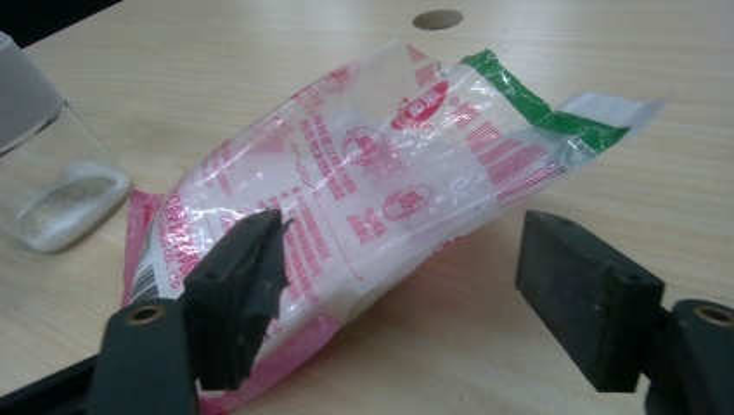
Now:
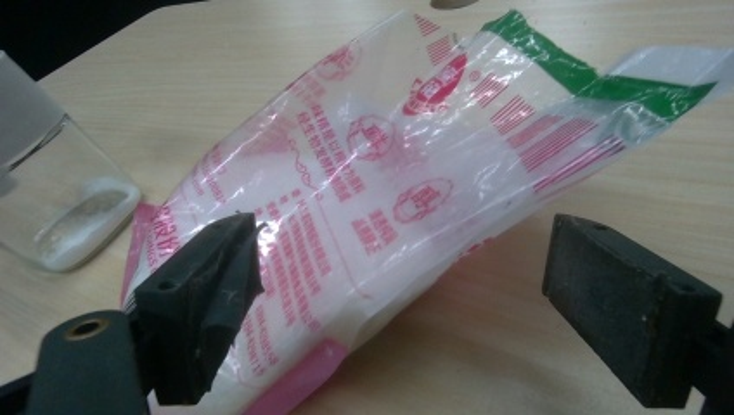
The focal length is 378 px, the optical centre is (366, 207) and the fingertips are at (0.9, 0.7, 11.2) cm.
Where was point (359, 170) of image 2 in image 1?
[352, 173]
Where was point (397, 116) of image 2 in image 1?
[386, 129]
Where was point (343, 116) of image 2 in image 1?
[340, 126]
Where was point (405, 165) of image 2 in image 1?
[393, 171]
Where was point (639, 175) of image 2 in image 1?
[581, 192]
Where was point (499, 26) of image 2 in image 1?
[476, 62]
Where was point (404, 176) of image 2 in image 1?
[391, 181]
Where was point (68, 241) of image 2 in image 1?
[55, 223]
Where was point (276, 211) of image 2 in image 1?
[277, 205]
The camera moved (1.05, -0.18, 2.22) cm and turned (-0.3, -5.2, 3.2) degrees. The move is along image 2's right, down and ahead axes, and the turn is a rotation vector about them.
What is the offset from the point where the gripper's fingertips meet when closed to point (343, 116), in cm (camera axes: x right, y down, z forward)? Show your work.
Match in image 1: (340, 126)
Lens distortion: small
Without the rotation = (340, 126) rotated by (0.3, 5.2, -3.2) degrees = (370, 125)
Shift in x = 370 - 343 = 27 px
Pixels from centre = 370 - 366 = 4 px
Depth = (focal length * move right - pixels from centre * move ahead) / shift = (378 * 1.05 - 4 * 2.22) / 27 = (396.9 - 8.88) / 27 = 388.02 / 27 = 14.4 cm
Right of the camera = (x - centre x) * depth / focal length = (343 - 366) * 14.4 / 378 = -0.9 cm
Down from the camera = (y - centre y) * depth / focal length = (116 - 207) * 14.4 / 378 = -3.5 cm
From the fingertips = (right, down, depth) - fingertips = (-0.9, -3.5, 14.4) - (0.9, 0.7, 11.2) = (-1.8, -4.2, 3.2) cm
Between the fingers? no
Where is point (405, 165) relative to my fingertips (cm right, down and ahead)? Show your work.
Match in image 1: (393, 171)
Lens distortion: small
Without the rotation = (393, 171) rotated by (0.3, 5.2, -3.2) degrees = (426, 166)
Shift in x = 426 - 405 = 21 px
Pixels from centre = 426 - 366 = 60 px
Depth = (focal length * move right - pixels from centre * move ahead) / shift = (378 * 1.05 - 60 * 2.22) / 21 = (396.9 - 133.2) / 21 = 263.7 / 21 = 12.6 cm
Right of the camera = (x - centre x) * depth / focal length = (405 - 366) * 12.6 / 378 = 1.3 cm
Down from the camera = (y - centre y) * depth / focal length = (165 - 207) * 12.6 / 378 = -1.4 cm
From the fingertips = (right, down, depth) - fingertips = (1.3, -1.4, 12.6) - (0.9, 0.7, 11.2) = (0.4, -2.1, 1.4) cm
Between the fingers? no
